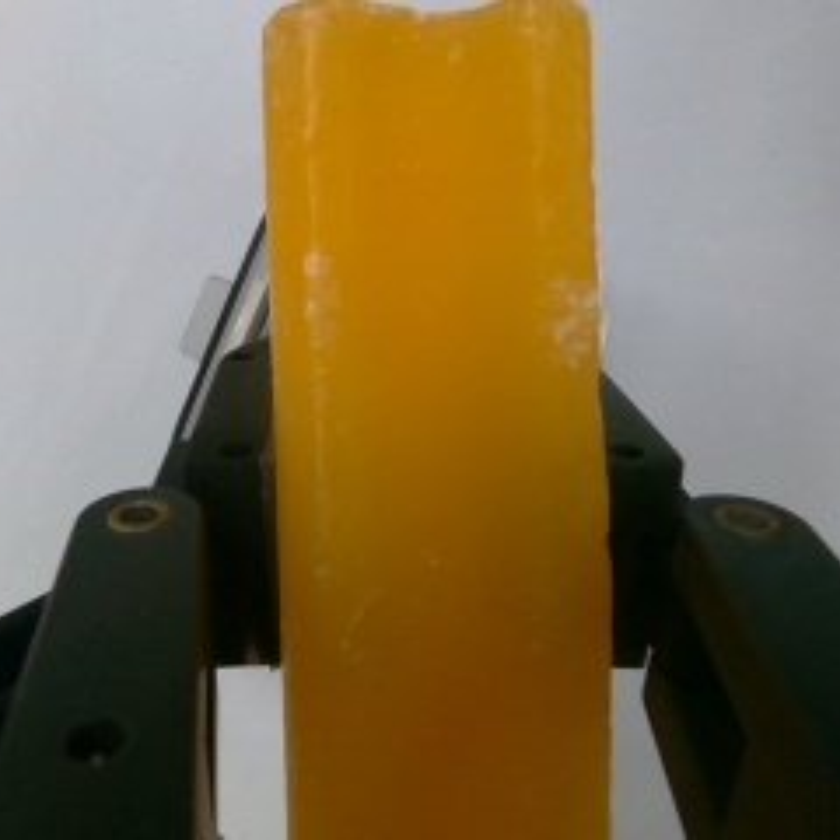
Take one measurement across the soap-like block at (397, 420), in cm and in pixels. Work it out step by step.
Physical span ~ 3.4 cm
Edges: (274, 424), (599, 415)
Apparent span = sqrt((599 - 274)**2 + (424 - 415)**2) = 325 px
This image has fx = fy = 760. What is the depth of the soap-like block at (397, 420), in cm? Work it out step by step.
Distance from the camera = focal length * physical span / apparent span = 760 * 3.4 / 325 = 8.0 cm
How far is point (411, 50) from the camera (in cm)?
7.7
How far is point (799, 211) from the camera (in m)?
0.221
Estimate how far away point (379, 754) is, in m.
0.077
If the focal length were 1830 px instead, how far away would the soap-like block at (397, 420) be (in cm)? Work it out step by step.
Distance from the camera = focal length * physical span / apparent span = 1830 * 3.4 / 325 = 19.1 cm
